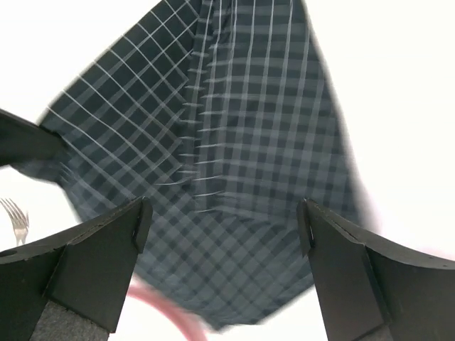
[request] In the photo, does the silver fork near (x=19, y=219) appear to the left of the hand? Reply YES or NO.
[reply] YES
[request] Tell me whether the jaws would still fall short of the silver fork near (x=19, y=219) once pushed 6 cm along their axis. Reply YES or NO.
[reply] YES
